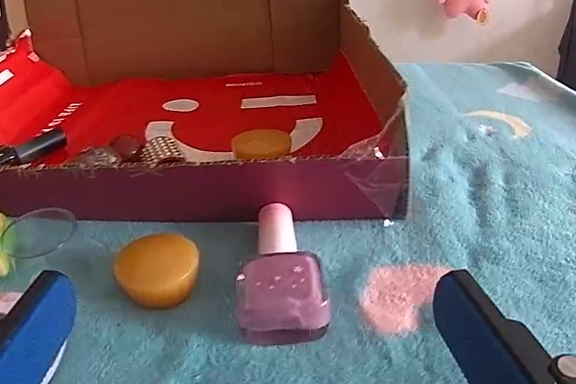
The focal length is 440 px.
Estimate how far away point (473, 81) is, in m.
0.423
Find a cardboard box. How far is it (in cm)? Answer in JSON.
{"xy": [145, 204], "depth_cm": 22.1}
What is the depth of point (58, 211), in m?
0.233
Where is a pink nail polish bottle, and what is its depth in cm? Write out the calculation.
Pixel: (281, 284)
Edge pixels: (237, 275), (321, 272)
Span in pixels = sqrt((321 - 237)**2 + (275 - 272)**2) = 84 px
Physical span ~ 3.3 cm
Distance from the camera = focal length * physical span / span in pixels = 440 * 3.3 / 84 = 17.3 cm
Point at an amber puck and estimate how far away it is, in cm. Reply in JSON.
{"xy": [156, 269], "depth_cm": 17.3}
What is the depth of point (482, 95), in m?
0.383
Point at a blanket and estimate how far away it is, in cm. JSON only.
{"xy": [396, 298], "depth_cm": 16.7}
